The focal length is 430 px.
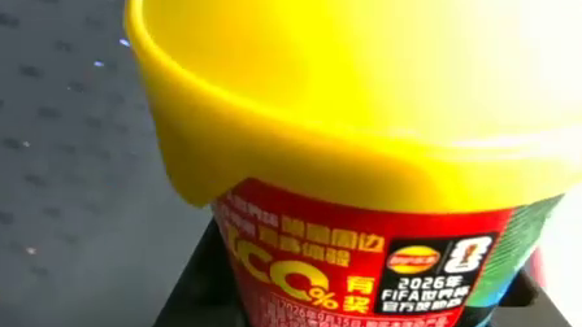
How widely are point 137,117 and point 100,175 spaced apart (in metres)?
0.051

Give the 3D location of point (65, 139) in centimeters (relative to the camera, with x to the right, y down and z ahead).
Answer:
(-12.8, -1.3, 25.0)

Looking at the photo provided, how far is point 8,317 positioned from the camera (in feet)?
0.746

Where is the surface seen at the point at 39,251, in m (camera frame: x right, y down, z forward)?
(-0.142, 0.050, 0.246)

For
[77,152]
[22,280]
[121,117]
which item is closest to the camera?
[22,280]

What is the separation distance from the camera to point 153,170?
33.3cm

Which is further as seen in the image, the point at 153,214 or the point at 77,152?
the point at 153,214

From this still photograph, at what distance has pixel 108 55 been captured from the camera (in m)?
0.273

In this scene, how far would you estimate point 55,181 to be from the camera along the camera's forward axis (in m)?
0.249

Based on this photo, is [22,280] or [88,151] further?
[88,151]

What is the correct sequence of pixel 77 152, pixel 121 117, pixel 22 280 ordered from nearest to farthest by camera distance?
1. pixel 22 280
2. pixel 77 152
3. pixel 121 117

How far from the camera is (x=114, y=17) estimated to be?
275mm

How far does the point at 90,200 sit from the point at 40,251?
4.6 cm

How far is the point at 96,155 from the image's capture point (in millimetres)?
281

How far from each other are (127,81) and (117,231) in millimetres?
103

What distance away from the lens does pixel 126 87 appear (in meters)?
0.299

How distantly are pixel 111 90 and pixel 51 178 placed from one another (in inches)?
2.74

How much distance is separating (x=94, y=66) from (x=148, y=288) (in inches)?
5.41

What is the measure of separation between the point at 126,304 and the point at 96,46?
15.3 centimetres

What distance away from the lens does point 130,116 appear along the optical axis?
30.7 cm

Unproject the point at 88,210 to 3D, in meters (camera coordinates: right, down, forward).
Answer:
(-0.131, 0.032, 0.282)

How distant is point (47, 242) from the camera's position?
0.250 m
